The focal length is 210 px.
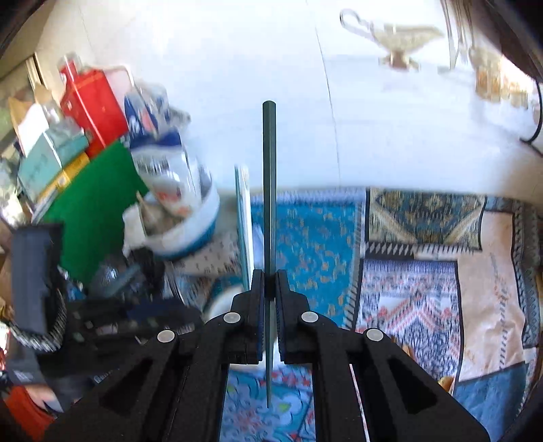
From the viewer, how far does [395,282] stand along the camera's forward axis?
25.3cm

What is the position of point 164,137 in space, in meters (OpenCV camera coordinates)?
(-0.135, -0.116, 0.238)

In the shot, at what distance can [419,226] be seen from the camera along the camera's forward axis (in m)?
0.29

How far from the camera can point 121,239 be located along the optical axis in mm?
372

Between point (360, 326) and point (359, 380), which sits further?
point (360, 326)

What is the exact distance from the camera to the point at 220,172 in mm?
405

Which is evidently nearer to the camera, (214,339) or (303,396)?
(214,339)

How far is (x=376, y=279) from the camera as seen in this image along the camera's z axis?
0.878 ft

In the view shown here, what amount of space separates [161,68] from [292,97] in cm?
23.3

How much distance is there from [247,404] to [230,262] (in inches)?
9.23

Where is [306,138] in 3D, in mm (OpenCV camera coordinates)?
(61, -130, 294)

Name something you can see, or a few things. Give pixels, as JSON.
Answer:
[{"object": "chopstick", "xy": [270, 190]}]

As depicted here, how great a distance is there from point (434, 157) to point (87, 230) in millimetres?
615

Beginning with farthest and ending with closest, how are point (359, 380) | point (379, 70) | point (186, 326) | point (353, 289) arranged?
point (353, 289) > point (379, 70) > point (186, 326) > point (359, 380)

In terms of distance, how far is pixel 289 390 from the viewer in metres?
0.20

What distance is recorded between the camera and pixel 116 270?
0.34 meters

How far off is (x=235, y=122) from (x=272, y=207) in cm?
24.8

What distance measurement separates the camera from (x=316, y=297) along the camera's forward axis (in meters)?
0.28
